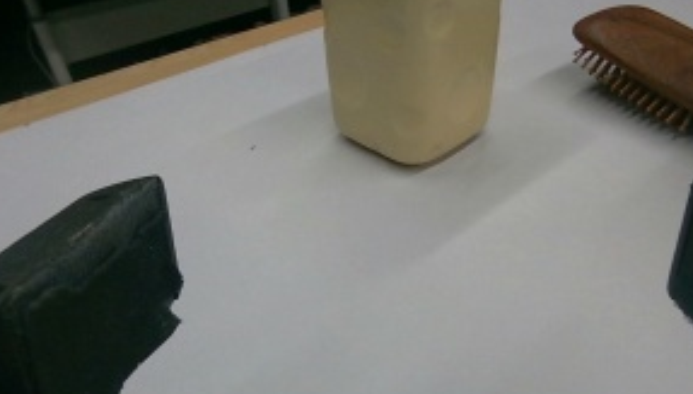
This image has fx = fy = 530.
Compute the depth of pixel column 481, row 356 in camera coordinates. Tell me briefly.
Its depth is about 20.7 centimetres.
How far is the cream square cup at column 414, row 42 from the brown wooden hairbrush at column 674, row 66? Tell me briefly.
~18.2 centimetres
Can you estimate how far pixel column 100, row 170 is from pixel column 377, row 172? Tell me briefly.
Estimated: 17.3 centimetres.
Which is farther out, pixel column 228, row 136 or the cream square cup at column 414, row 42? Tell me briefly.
Pixel column 228, row 136 is further away.
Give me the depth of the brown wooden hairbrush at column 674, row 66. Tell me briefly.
31.7 centimetres from the camera.
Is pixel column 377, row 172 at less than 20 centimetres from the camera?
no
